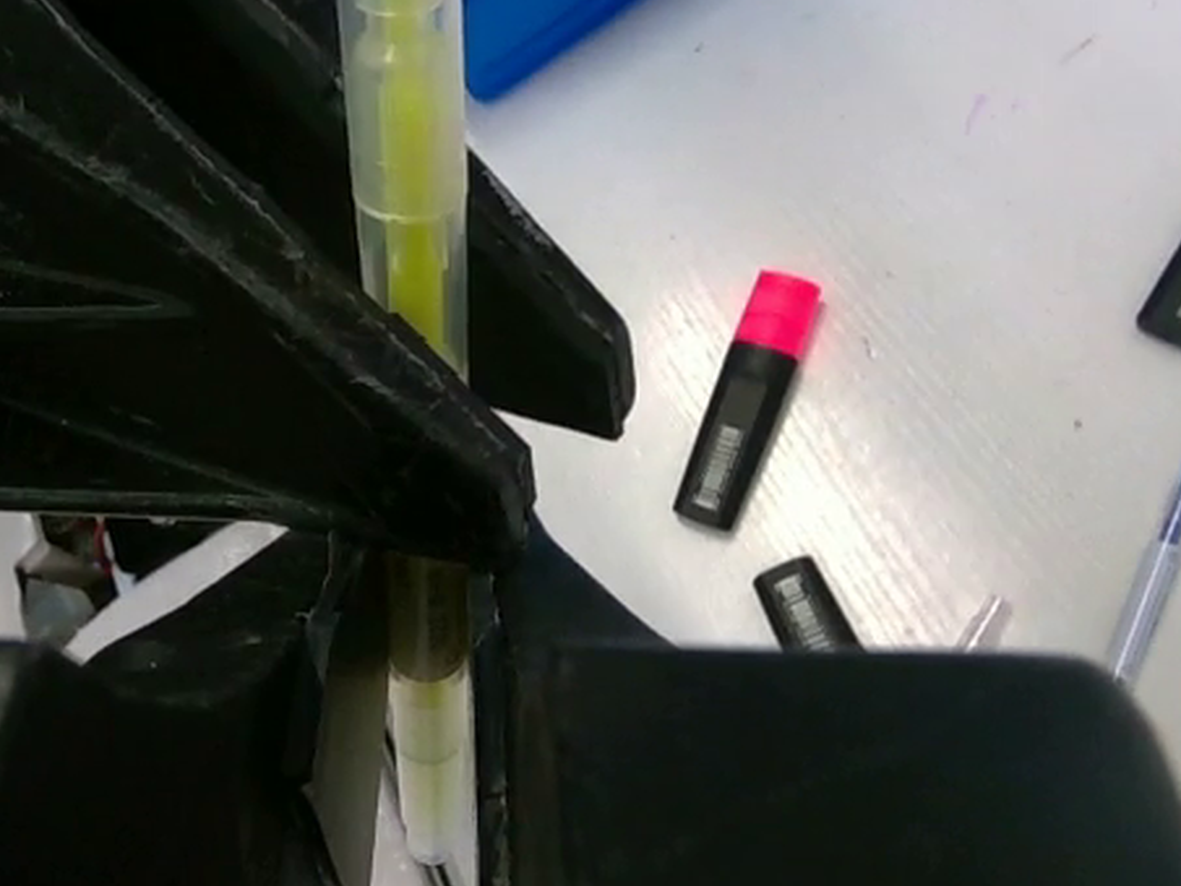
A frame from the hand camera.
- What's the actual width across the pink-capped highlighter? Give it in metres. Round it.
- 0.03m.
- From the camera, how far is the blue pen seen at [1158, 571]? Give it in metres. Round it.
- 0.33m.
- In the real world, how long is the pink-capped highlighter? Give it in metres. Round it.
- 0.10m.
